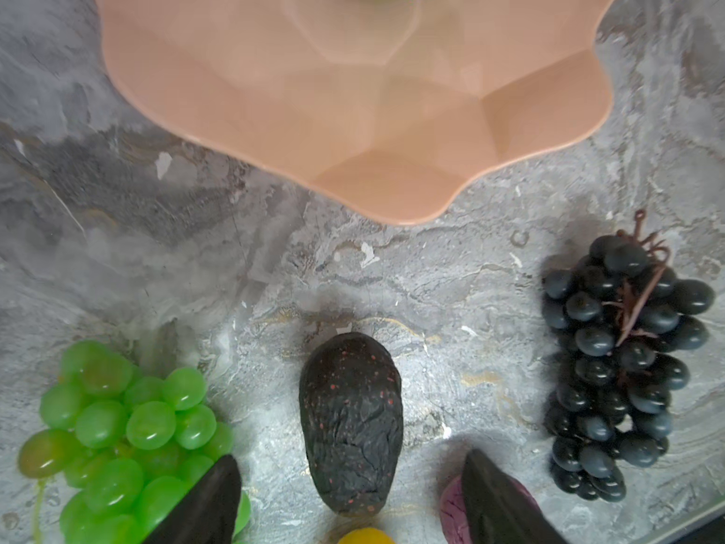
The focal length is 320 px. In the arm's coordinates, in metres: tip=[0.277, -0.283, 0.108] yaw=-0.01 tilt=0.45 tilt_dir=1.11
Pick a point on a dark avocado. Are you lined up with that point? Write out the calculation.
Dark avocado: at (351, 405)
Where the gripper would land: (324, 404)
Error right in the picture ≈ 0.011 m
Error up in the picture ≈ 0.000 m
Picture right, in the arm's axes = (cos(yaw), sin(yaw)) = (cos(-0.01), sin(-0.01)) = (1.000, -0.010)
Picture up, in the arm's axes = (-sin(yaw), cos(yaw)) = (0.010, 1.000)
Move = error right × picture right + error up × picture up = 0.011 × (1.000, -0.010) + 0.000 × (0.010, 1.000) = (0.011, 0.000) m
Goal = tip + move = (0.277, -0.283) + (0.011, 0.000) = (0.288, -0.283) m
Distance to move = √(0.011² + 0.000²) = 0.011 m
Lined up (within 0.02 m)? 0.011 < 0.02, so yes
